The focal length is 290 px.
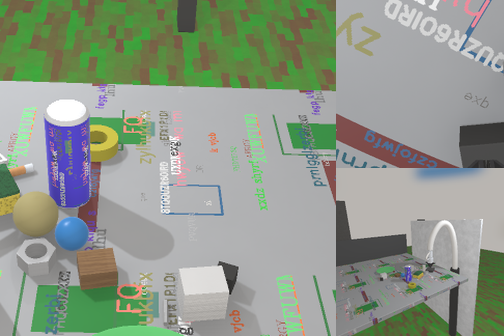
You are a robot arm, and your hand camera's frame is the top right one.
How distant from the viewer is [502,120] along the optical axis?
181 millimetres

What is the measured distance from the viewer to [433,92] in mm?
179

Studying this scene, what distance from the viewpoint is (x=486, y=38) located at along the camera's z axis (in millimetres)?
157

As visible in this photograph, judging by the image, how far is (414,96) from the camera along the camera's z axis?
0.182 metres

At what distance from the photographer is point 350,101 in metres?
0.192

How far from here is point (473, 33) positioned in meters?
0.158

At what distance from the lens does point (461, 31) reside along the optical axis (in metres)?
0.158

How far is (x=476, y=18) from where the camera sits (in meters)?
0.153
